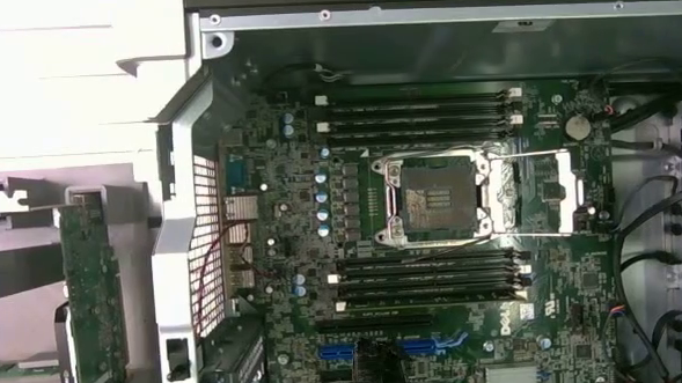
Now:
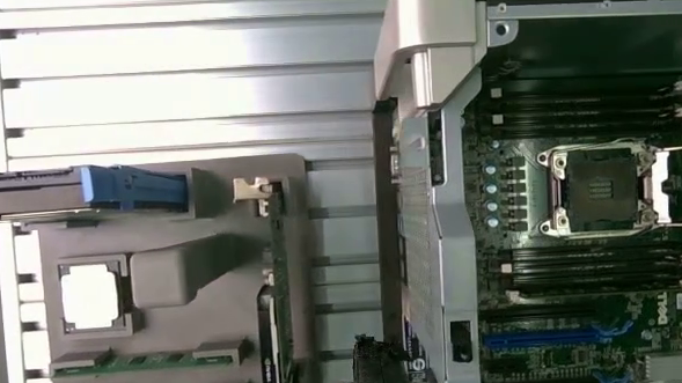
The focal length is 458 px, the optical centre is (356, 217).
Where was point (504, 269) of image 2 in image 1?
[330, 279]
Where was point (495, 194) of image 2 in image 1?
[327, 203]
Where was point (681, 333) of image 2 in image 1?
[525, 344]
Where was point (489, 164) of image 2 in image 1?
[320, 173]
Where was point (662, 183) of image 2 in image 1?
[498, 191]
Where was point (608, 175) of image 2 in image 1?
[446, 183]
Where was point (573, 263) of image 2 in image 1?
[410, 273]
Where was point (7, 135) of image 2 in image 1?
out of view
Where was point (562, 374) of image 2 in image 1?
out of view
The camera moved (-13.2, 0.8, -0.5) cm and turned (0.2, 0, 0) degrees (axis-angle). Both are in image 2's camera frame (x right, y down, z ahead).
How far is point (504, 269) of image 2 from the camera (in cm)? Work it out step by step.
In image 1: (330, 279)
Lens distortion: small
With the camera's turn undone = (330, 279) rotated by (-0.2, 0, 0) degrees = (330, 281)
Parallax in x = 330 - 504 = -174 px
Pixels from centre = 330 - 356 = -26 px
Depth = (focal length × move right - pixels from centre × move ahead) / parallax = (458 × (-13.2) - (-26) × (-0.5)) / (-174) = (-6045.6 - 13) / (-174) = -6058.6 / (-174) = 34.8 cm
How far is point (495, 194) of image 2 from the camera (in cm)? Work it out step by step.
In image 1: (327, 203)
Lens distortion: small
With the camera's turn undone = (327, 203) rotated by (-0.2, 0, 0) degrees = (327, 205)
Parallax in x = 327 - 495 = -168 px
Pixels from centre = 327 - 356 = -29 px
Depth = (focal length × move right - pixels from centre × move ahead) / parallax = (458 × (-13.2) - (-29) × (-0.5)) / (-168) = (-6045.6 - 14.5) / (-168) = -6060.1 / (-168) = 36.1 cm
